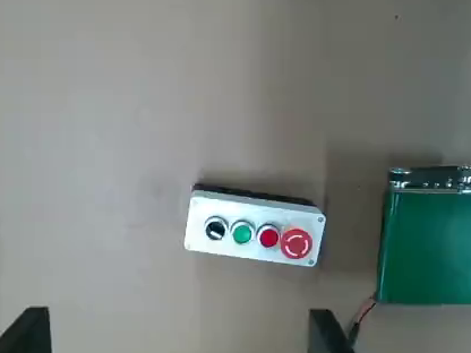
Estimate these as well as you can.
### Based on the image, is the small red button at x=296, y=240 more than 20 mm across? Return a boolean.
True

### Please state how far the control box at x=232, y=223 has to travel left/right, up/down and forward/back, in directions relative to the camera, to get to the small red button at x=296, y=240. Answer in millimeters. No need to be exact.
77 right, 20 down, 10 back

